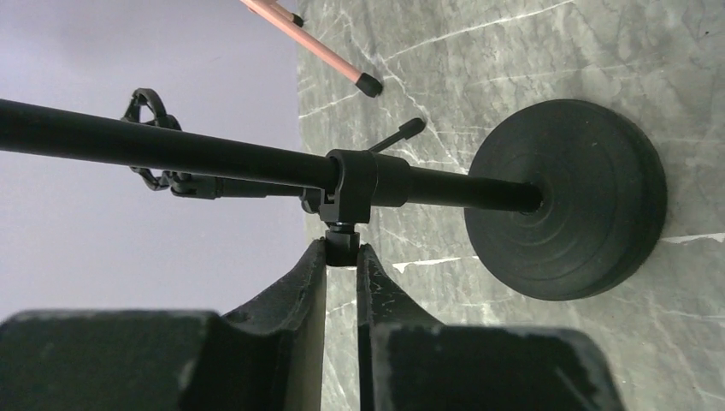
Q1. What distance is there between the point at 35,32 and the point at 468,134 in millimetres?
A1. 627

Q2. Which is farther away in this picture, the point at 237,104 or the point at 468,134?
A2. point at 237,104

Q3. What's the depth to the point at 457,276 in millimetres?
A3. 295

